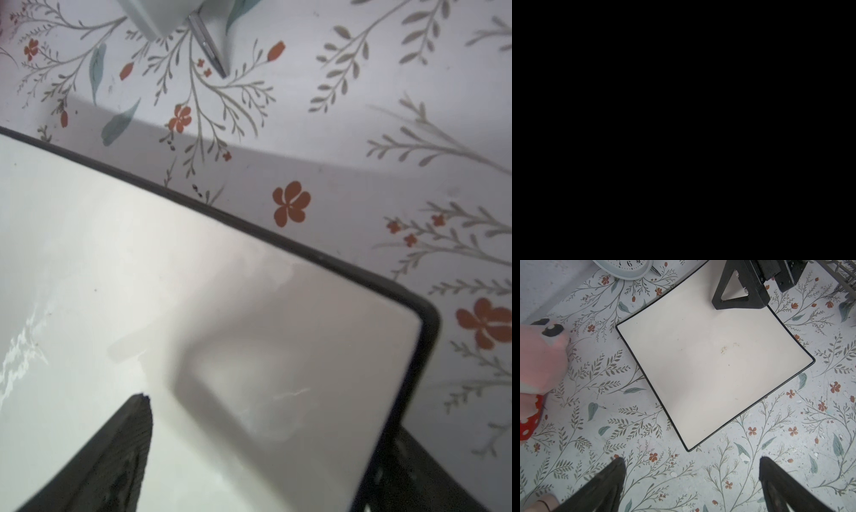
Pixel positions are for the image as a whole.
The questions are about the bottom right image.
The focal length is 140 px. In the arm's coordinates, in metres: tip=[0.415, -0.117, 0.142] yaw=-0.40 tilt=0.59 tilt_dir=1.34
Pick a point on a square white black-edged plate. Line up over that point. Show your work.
Square white black-edged plate: pixel (712, 364)
Spot straight below the gripper: (702, 429)
Offset right in the picture ~ 0.017 m
Offset up in the picture ~ 0.096 m
Picture right, in the arm's axes = (cos(yaw), sin(yaw)) = (cos(-0.40), sin(-0.40)) = (0.921, -0.389)
Picture up, in the arm's axes = (-sin(yaw), cos(yaw)) = (0.389, 0.921)
Move = offset right * picture right + offset up * picture up = 0.017 * (0.921, -0.389) + 0.096 * (0.389, 0.921) = (0.053, 0.082) m
Goal = tip + move = (0.415, -0.117) + (0.053, 0.082) = (0.468, -0.035) m
Distance to move = sqrt(0.053**2 + 0.082**2) = 0.098 m
Lined up before the move (within 0.02 m)? 0.098 >= 0.02, so no
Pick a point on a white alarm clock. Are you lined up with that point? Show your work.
White alarm clock: pixel (627, 268)
Spot straight below the gripper: (702, 429)
Offset right in the picture ~ -0.126 m
Offset up in the picture ~ 0.254 m
Picture right, in the arm's axes = (cos(yaw), sin(yaw)) = (cos(-0.40), sin(-0.40)) = (0.921, -0.389)
Picture up, in the arm's axes = (-sin(yaw), cos(yaw)) = (0.389, 0.921)
Move = offset right * picture right + offset up * picture up = -0.126 * (0.921, -0.389) + 0.254 * (0.389, 0.921) = (-0.017, 0.283) m
Goal = tip + move = (0.415, -0.117) + (-0.017, 0.283) = (0.398, 0.166) m
Distance to move = sqrt((-0.017)**2 + 0.283**2) = 0.284 m
Lined up (within 0.02 m)? 0.284 >= 0.02, so no
